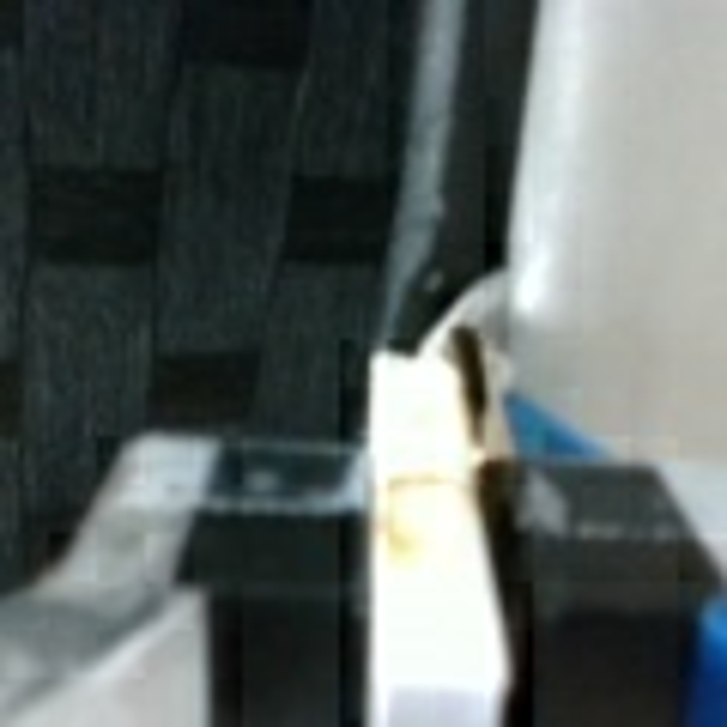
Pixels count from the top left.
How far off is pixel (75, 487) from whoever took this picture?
30.8 cm.
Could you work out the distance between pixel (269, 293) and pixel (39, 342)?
7.0 cm.
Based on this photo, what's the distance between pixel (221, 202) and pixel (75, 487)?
11.0 cm.
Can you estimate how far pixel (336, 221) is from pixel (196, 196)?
4.4 cm.
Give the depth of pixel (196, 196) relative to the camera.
26.6 cm.
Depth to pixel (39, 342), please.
27.5 cm.
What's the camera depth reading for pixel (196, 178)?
26.3 cm.
